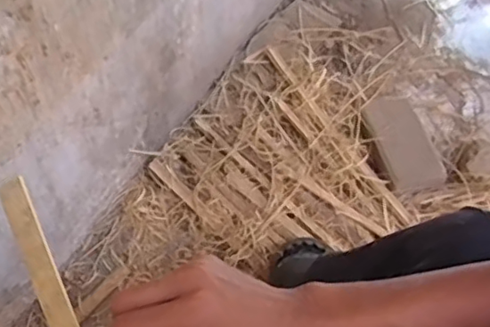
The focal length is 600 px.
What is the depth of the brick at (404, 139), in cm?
110.7
